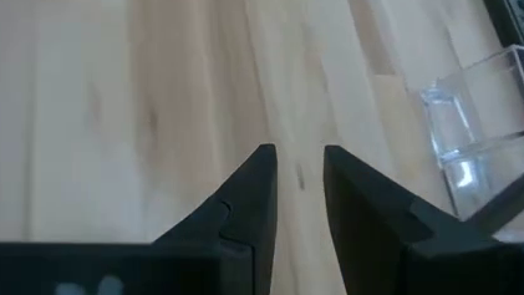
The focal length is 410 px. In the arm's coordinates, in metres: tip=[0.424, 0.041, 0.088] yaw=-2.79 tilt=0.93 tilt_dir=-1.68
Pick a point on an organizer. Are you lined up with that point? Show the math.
Organizer: at (520, 156)
Going straight down, the gripper lands at: (171, 208)
Error right in the picture ≈ 0.221 m
Error up in the picture ≈ 0.045 m
Picture right, in the arm's axes = (cos(yaw), sin(yaw)) = (cos(-2.79), sin(-2.79)) = (-0.939, -0.344)
Picture up, in the arm's axes = (-sin(yaw), cos(yaw)) = (0.344, -0.939)
Move = error right × picture right + error up × picture up = 0.221 × (-0.939, -0.344) + 0.045 × (0.344, -0.939) = (-0.192, -0.118) m
Target = tip + move = (0.424, 0.041) + (-0.192, -0.118) = (0.232, -0.077) m
Distance to move = √((-0.192)² + (-0.118)²) = 0.225 m
Lined up (within 0.02 m)? 0.225 ≥ 0.02, so no
